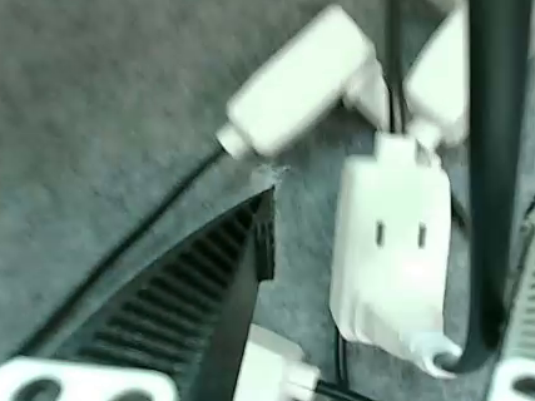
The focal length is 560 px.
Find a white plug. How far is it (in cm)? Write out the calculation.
Location: (392, 222)
Endpoints: (333, 259), (447, 252)
Span in pixels = sqrt((447 - 333)**2 + (259 - 252)**2) = 114 px
Actual span ~ 3.1 cm
Distance from the camera = focal length * actual span / span in pixels = 560 * 3.1 / 114 = 15.2 cm
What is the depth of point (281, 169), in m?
0.197
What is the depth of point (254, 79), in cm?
17.8
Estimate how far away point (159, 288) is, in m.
0.096
